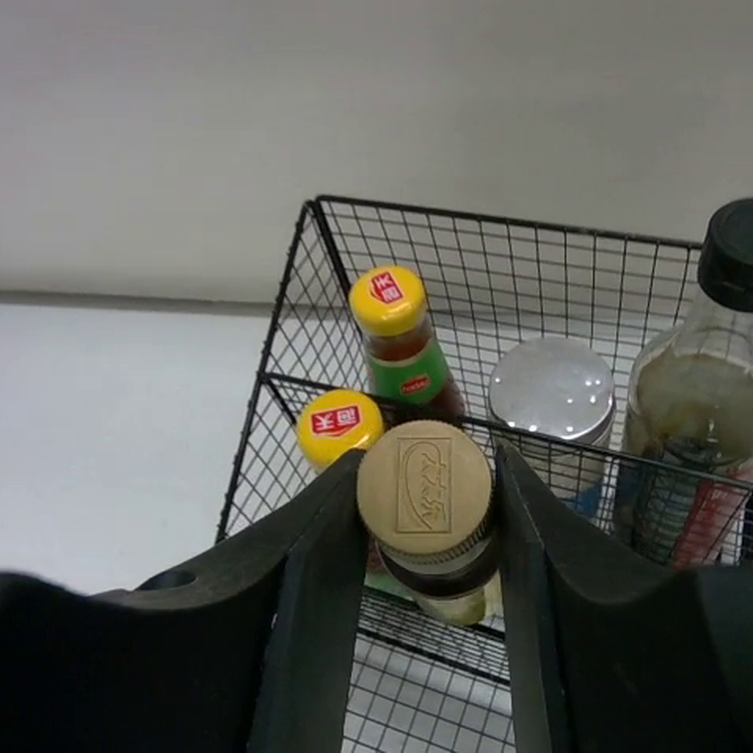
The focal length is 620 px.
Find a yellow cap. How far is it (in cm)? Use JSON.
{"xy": [388, 294], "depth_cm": 26.8}
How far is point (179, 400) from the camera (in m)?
0.54
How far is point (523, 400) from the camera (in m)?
0.28
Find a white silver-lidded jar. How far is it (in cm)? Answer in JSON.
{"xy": [549, 385], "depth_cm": 27.7}
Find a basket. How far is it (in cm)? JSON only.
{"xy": [507, 281], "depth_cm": 53.9}
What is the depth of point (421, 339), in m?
0.28
